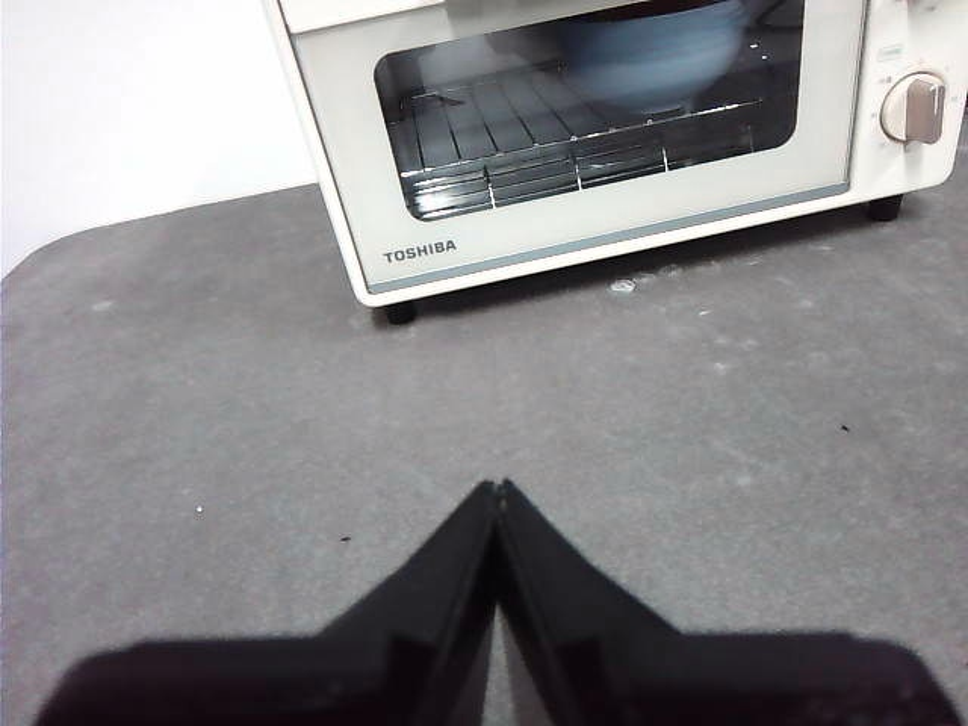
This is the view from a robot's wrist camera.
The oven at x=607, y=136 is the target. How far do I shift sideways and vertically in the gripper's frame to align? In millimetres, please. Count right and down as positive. [61, -56]
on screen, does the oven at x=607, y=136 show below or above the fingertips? above
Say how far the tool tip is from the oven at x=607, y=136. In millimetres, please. 294
